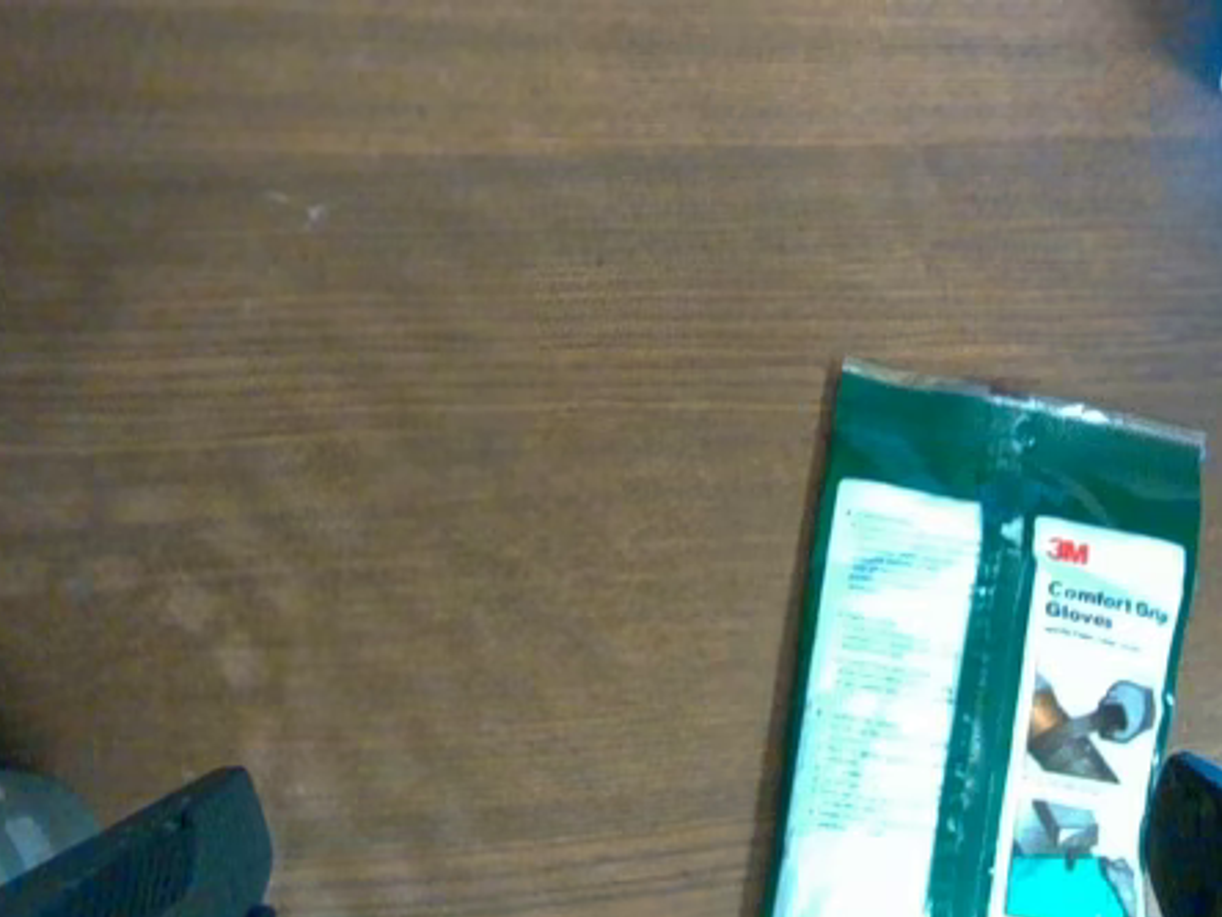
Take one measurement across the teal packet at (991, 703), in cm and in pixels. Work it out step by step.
True size ~ 13.1 cm
Edges: (798, 676), (1169, 728)
Apparent size = sqrt((1169 - 798)**2 + (728 - 676)**2) = 375 px
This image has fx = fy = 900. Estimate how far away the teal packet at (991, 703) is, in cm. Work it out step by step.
Distance = focal length * true size / apparent size = 900 * 13.1 / 375 = 31.4 cm
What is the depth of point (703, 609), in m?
0.32
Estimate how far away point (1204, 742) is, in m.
0.32
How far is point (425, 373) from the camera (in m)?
0.32
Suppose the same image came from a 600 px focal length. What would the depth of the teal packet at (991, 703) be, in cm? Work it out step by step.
Distance = focal length * true size / apparent size = 600 * 13.1 / 375 = 21.0 cm
